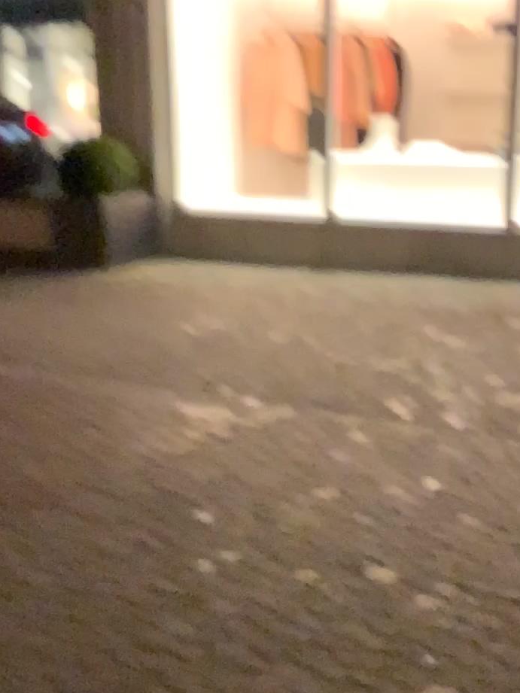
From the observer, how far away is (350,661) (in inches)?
118

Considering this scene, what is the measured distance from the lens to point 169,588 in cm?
349

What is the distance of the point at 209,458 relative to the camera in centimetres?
463

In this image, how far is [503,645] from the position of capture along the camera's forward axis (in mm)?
3044

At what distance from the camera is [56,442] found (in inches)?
193

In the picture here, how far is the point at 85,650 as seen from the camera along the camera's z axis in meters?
3.13

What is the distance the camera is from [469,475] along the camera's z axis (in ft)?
14.2

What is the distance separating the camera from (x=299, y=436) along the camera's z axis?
488 centimetres
